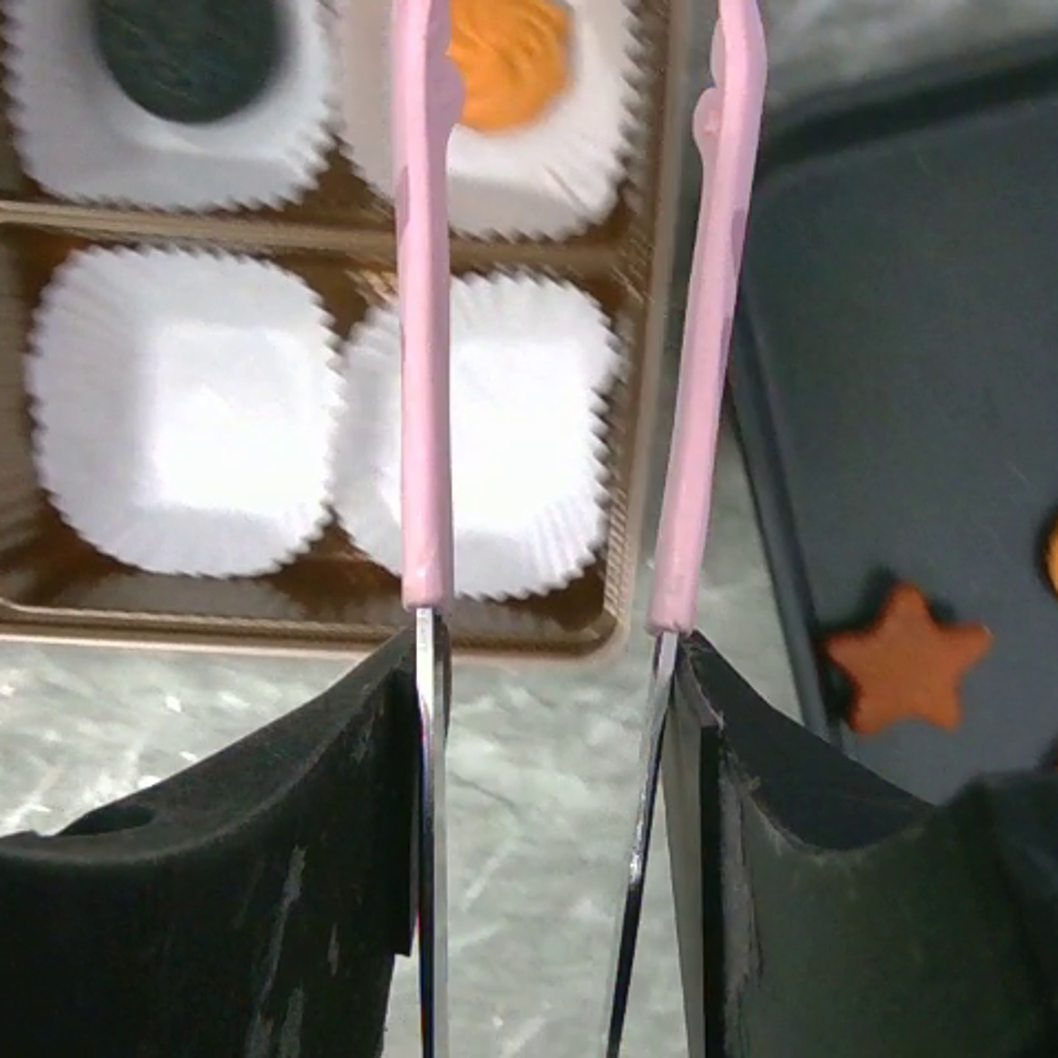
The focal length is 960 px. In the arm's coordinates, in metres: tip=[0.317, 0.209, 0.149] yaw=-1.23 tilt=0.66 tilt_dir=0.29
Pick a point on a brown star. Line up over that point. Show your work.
Brown star: at (909, 655)
Where the gripper would land: (557, 507)
Offset right in the picture ≈ 0.106 m
Offset up in the picture ≈ -0.051 m
Picture right, in the arm's axes = (cos(yaw), sin(yaw)) = (cos(-1.23), sin(-1.23)) = (0.334, -0.942)
Picture up, in the arm's axes = (-sin(yaw), cos(yaw)) = (0.942, 0.334)
Move = offset right × picture right + offset up × picture up = 0.106 × (0.334, -0.942) + (-0.051) × (0.942, 0.334) = (-0.013, -0.117) m
Goal = tip + move = (0.317, 0.209) + (-0.013, -0.117) = (0.304, 0.092) m
Distance to move = √((-0.013)² + (-0.117)²) = 0.118 m
Already lined up (within 0.02 m)? 0.118 ≥ 0.02, so no
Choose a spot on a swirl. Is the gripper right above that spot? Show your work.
Swirl: at (508, 49)
Where the gripper would land: (557, 507)
Offset right in the picture ≈ -0.012 m
Offset up in the picture ≈ 0.117 m
Picture right, in the arm's axes = (cos(yaw), sin(yaw)) = (cos(-1.23), sin(-1.23)) = (0.334, -0.942)
Picture up, in the arm's axes = (-sin(yaw), cos(yaw)) = (0.942, 0.334)
Move = offset right × picture right + offset up × picture up = -0.012 × (0.334, -0.942) + 0.117 × (0.942, 0.334) = (0.106, 0.050) m
Goal = tip + move = (0.317, 0.209) + (0.106, 0.050) = (0.423, 0.259) m
Distance to move = √(0.106² + 0.050²) = 0.117 m
Lined up (within 0.02 m)? 0.117 ≥ 0.02, so no
